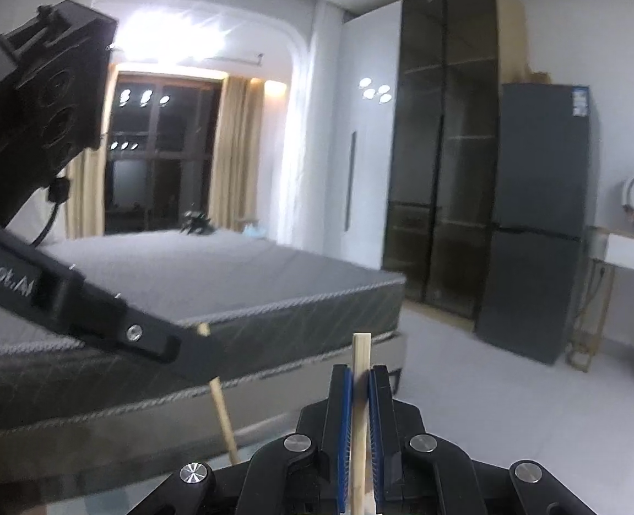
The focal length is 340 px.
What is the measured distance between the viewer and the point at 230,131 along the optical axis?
156.31 inches

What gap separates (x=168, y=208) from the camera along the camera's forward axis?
3962 millimetres

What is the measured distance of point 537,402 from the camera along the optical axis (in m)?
1.049

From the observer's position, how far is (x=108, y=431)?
0.566 meters

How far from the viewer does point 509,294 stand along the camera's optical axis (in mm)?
1500

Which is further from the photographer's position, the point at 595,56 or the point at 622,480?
the point at 595,56

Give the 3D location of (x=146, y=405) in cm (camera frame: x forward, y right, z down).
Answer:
(62.5, -38.5, 30.9)

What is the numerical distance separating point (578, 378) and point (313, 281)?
53.03 inches

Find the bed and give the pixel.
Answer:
[242, 269]

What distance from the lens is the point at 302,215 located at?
8.918 feet

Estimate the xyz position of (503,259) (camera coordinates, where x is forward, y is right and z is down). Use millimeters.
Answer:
(1516, 924, -6)

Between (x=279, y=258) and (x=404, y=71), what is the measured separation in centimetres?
164.3

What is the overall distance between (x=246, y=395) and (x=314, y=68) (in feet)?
8.406

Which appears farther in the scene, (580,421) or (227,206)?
(227,206)

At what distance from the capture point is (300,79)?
2.630 m

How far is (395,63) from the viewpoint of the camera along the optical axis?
6.904ft

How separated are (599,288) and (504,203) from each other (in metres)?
0.806

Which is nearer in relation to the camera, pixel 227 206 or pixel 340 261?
pixel 340 261
